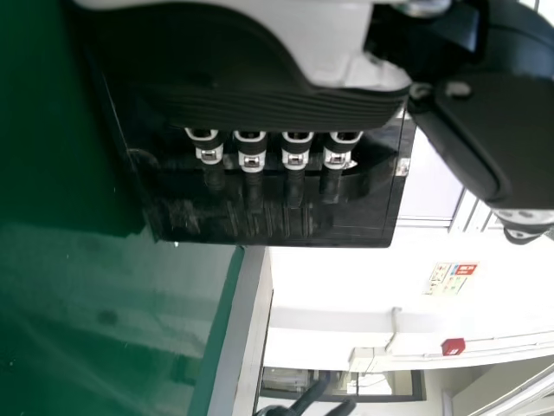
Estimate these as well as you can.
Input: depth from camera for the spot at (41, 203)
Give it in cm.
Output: It's about 17.6 cm away.
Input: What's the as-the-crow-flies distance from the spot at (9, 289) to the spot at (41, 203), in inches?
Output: Estimated: 2.2 in.
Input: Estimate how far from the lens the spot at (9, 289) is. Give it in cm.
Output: It's about 14.8 cm away.
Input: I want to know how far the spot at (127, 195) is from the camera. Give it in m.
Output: I'd say 0.283 m.
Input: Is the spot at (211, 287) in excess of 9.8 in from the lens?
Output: yes
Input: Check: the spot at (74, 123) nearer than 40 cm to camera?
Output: yes
